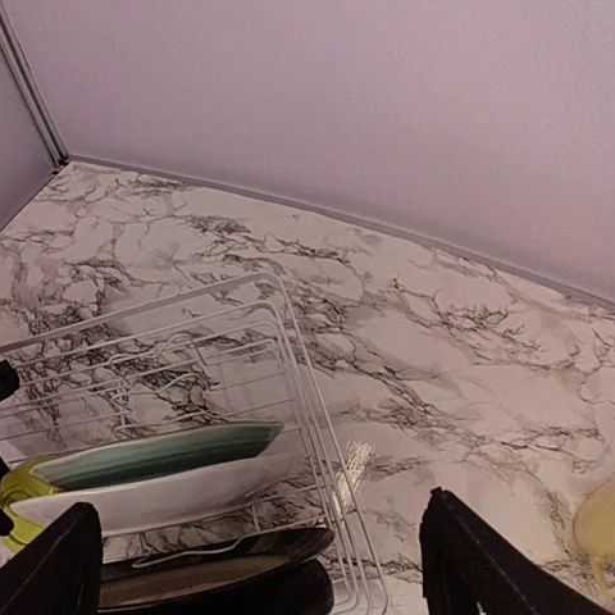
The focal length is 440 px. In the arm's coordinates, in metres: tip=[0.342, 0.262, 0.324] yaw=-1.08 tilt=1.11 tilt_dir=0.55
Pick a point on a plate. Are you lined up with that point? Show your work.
Plate: at (180, 451)
Going straight down, the gripper lands at: (299, 576)
Gap right in the image ≈ -0.056 m
Gap up in the image ≈ 0.062 m
Image right, in the arm's axes = (cos(yaw), sin(yaw)) = (cos(-1.08), sin(-1.08)) = (0.471, -0.882)
Image up, in the arm's axes = (-sin(yaw), cos(yaw)) = (0.882, 0.471)
Move = gap right * image right + gap up * image up = -0.056 * (0.471, -0.882) + 0.062 * (0.882, 0.471) = (0.028, 0.079) m
New position = tip + move = (0.342, 0.262) + (0.028, 0.079) = (0.370, 0.341) m
Length of the move = sqrt(0.028^2 + 0.079^2) = 0.084 m
Lined up (within 0.02 m)? 0.084 >= 0.02, so no
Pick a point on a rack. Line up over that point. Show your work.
Rack: at (214, 352)
Going straight down, the gripper lands at: (299, 576)
Gap right in the image ≈ -0.083 m
Gap up in the image ≈ 0.242 m
Image right, in the arm's axes = (cos(yaw), sin(yaw)) = (cos(-1.08), sin(-1.08)) = (0.471, -0.882)
Image up, in the arm's axes = (-sin(yaw), cos(yaw)) = (0.882, 0.471)
Move = gap right * image right + gap up * image up = -0.083 * (0.471, -0.882) + 0.242 * (0.882, 0.471) = (0.174, 0.187) m
New position = tip + move = (0.342, 0.262) + (0.174, 0.187) = (0.516, 0.449) m
Length of the move = sqrt(0.174^2 + 0.187^2) = 0.255 m
Lined up to begin with (within 0.02 m)? 0.255 >= 0.02, so no
